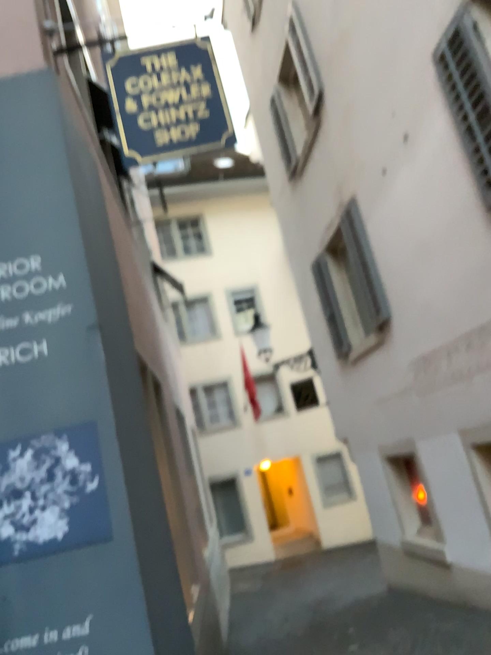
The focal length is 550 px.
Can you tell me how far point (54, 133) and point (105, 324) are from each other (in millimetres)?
1072

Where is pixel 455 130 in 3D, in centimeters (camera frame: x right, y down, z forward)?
(164, -148, 430)

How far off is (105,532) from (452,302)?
144 inches

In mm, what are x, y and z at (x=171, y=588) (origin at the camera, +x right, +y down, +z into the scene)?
(-374, 1375, 2846)

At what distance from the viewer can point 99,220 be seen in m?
3.34

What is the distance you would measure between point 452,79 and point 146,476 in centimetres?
358

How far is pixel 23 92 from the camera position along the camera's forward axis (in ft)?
9.77

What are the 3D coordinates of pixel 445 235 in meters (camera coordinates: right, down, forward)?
(1.73, -0.73, 4.78)

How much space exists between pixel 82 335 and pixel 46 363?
8.1 inches

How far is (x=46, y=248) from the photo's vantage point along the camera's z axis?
8.95 feet

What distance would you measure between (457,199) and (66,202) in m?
3.16

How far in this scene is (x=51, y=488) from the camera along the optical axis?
7.82 ft

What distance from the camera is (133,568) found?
7.49 feet

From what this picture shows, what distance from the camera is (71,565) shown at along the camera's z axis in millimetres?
2295

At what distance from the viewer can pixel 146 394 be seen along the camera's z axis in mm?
4617

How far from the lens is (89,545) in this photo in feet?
7.60

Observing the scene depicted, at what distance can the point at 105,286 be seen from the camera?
116 inches
